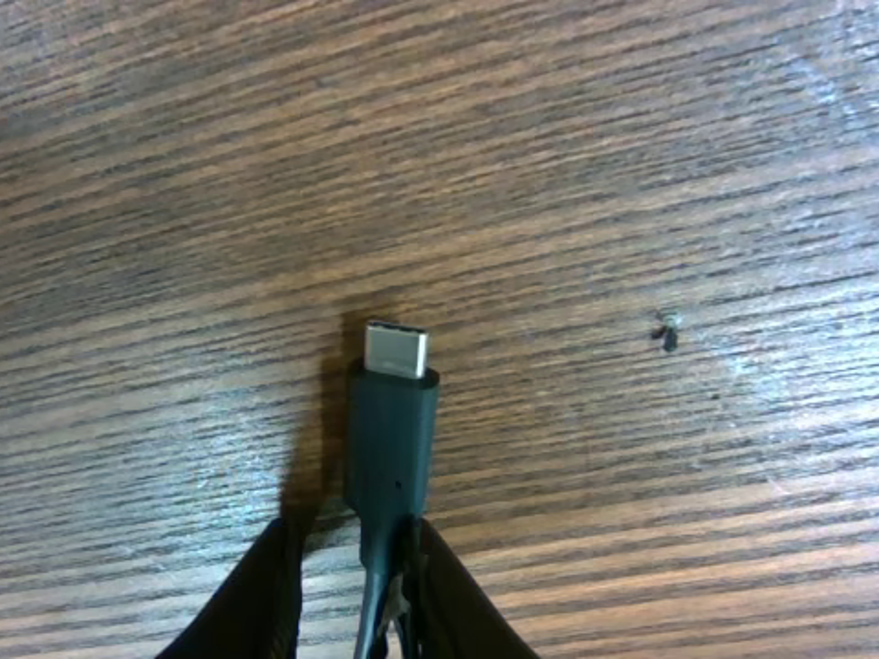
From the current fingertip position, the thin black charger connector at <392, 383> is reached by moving 0.6 cm to the right, 3.1 cm up and 0.1 cm back.
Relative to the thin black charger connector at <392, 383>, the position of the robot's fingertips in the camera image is lower.
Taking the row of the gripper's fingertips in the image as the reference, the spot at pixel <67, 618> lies below it.
